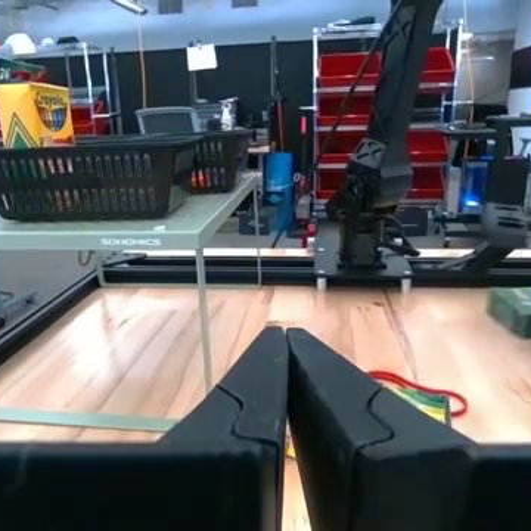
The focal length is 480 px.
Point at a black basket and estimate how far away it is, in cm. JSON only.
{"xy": [115, 177], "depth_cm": 33.3}
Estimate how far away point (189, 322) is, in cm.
54.6
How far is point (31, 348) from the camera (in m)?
0.495
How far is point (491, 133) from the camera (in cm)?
345.7
